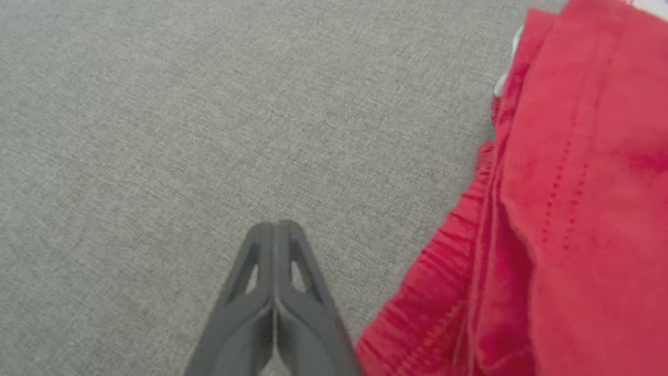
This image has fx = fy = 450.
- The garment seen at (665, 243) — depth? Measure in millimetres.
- The depth is 102 millimetres.
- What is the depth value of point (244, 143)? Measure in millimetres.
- 197 millimetres or so.
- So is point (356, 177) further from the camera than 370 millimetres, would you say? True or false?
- false
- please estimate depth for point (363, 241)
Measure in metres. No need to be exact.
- I'd say 0.16 metres.
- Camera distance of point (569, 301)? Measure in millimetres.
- I'd say 94 millimetres.
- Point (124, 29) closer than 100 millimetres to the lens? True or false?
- false
